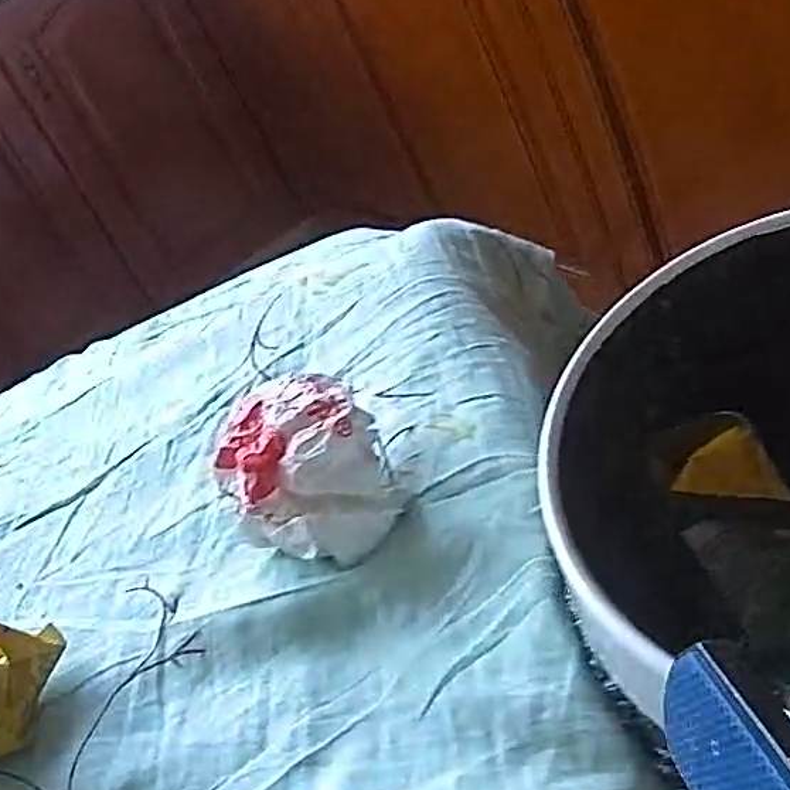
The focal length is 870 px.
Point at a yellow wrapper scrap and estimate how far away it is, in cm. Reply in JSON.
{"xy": [9, 661], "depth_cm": 27.9}
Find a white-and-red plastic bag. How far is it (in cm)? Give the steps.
Location: (299, 463)
Endpoints: (267, 383), (340, 562)
Size in pixels = √((340 − 267)² + (562 − 383)²) = 193 px
Physical size ≈ 6.2 cm
Distance from the camera = focal length × physical size ÷ size in pixels = 870 × 6.2 ÷ 193 = 27.9 cm
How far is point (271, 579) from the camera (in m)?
0.288
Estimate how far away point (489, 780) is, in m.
0.191
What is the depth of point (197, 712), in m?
0.256
